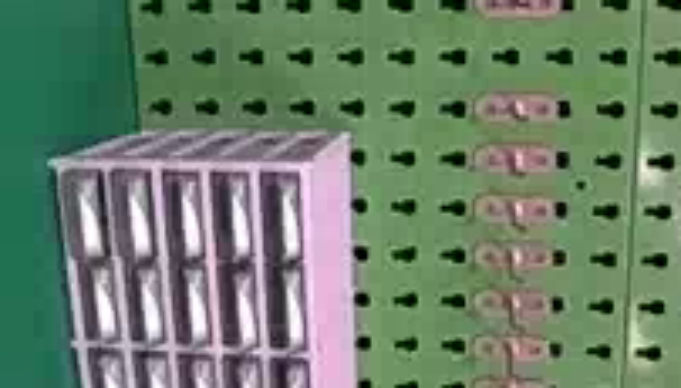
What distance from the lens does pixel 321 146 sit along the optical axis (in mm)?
645

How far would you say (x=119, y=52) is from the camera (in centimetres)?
73.1

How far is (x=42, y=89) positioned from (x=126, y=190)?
10.9 centimetres

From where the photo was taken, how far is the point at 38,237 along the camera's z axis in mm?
629

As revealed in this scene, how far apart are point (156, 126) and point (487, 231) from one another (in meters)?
0.354

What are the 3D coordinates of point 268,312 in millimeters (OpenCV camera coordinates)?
(-58, 98, 619)

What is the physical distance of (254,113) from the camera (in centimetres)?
74.4

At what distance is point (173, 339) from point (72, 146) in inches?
7.51

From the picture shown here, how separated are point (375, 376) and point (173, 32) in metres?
0.413

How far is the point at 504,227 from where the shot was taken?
71.7 centimetres

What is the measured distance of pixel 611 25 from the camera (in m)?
0.644

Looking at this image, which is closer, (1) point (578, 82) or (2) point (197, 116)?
(1) point (578, 82)

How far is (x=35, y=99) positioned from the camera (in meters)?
0.615

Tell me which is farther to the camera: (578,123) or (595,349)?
(595,349)

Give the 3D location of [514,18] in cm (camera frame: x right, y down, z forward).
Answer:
(16.3, -16.4, 66.2)

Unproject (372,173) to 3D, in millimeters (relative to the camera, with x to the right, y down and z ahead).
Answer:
(34, -21, 732)

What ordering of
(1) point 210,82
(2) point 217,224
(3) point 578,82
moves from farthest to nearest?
(1) point 210,82 > (3) point 578,82 > (2) point 217,224

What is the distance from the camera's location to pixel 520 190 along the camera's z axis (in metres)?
0.703

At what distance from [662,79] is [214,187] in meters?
0.415

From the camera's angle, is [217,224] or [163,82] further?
[163,82]

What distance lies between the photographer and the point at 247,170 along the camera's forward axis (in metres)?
0.596

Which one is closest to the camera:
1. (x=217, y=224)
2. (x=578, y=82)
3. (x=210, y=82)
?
(x=217, y=224)

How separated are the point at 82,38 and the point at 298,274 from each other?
0.960 ft
